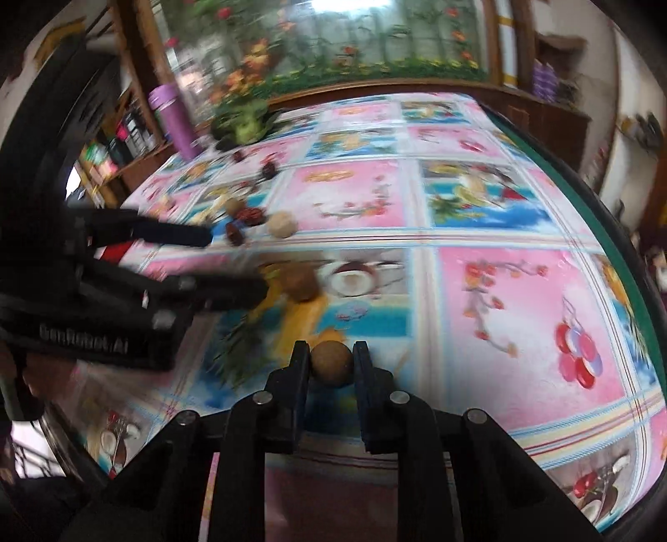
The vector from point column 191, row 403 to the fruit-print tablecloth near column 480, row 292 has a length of 19 centimeters.
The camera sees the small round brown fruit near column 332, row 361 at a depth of 11 centimeters.
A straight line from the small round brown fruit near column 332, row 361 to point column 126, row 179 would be 199 centimeters long.
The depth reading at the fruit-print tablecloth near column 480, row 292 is 14 centimeters.
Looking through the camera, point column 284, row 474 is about 9 centimeters away.
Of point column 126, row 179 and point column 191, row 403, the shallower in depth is point column 191, row 403.
